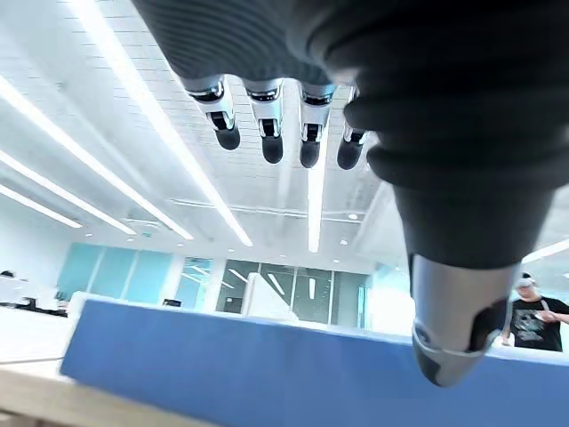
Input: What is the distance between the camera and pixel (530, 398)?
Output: 10.1 centimetres
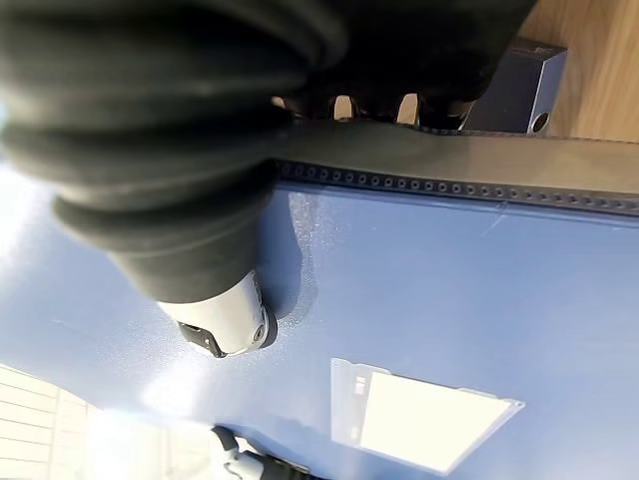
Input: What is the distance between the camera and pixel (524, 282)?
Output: 8.6 centimetres
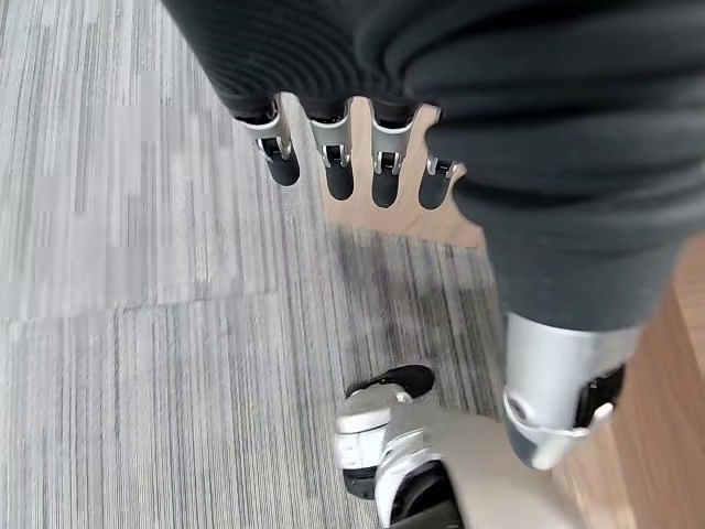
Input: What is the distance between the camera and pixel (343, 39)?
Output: 6.5 centimetres
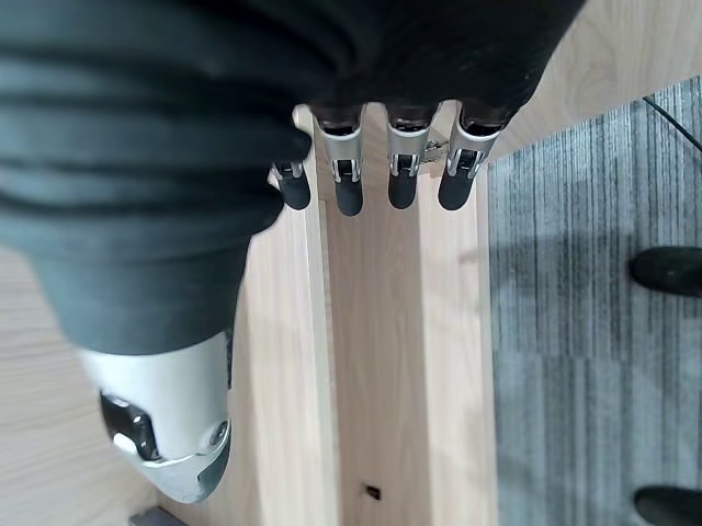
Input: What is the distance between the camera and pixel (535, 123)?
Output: 48.1 centimetres
